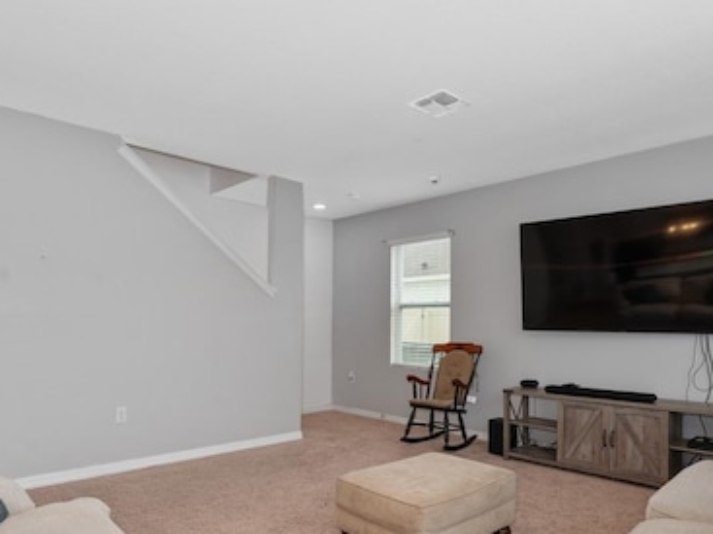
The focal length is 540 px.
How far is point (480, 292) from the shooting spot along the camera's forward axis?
17.8 ft

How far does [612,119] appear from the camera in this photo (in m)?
3.73

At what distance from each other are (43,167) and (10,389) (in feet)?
5.02

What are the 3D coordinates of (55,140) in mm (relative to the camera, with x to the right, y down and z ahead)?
(-2110, -869, 3902)

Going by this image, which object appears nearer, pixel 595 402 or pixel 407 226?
pixel 595 402

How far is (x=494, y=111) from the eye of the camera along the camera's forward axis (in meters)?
3.58

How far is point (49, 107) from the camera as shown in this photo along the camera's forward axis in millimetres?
3683

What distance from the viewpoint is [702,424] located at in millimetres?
3926

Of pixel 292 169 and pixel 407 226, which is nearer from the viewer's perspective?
pixel 292 169

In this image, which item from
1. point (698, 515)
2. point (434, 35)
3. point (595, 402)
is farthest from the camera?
point (595, 402)

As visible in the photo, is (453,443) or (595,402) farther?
(453,443)

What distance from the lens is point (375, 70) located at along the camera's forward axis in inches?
120

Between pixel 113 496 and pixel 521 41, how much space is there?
359 cm

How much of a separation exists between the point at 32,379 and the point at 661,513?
382cm

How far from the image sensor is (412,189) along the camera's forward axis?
5602mm

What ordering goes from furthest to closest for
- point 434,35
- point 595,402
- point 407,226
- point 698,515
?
point 407,226
point 595,402
point 434,35
point 698,515

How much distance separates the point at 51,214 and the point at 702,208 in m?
4.62

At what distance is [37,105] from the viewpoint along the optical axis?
12.0ft

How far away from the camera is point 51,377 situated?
376 centimetres

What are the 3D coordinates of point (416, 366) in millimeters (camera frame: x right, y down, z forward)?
(681, 1135, 6035)

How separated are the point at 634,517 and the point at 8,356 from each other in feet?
13.5

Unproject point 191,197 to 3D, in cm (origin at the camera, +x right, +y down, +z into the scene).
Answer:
(-160, -66, 533)

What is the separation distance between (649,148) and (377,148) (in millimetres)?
2137
